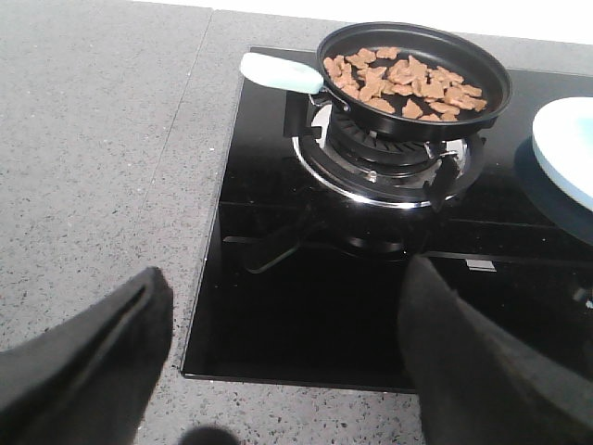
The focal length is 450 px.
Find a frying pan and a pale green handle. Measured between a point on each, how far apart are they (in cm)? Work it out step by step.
Frying pan: at (435, 46), depth ≈ 43.6 cm
Pale green handle: at (271, 71), depth ≈ 30.5 cm
Gap in the image plane ≈ 16.2 cm
Depth gap = 43.6 − 30.5 = 13.1 cm
Total distance = √(gap in the image plane² + depth gap²) = √(16.2² + 13.1²) = 20.8 cm
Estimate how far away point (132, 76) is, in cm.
50.6
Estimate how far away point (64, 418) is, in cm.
6.9
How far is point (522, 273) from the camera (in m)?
0.353
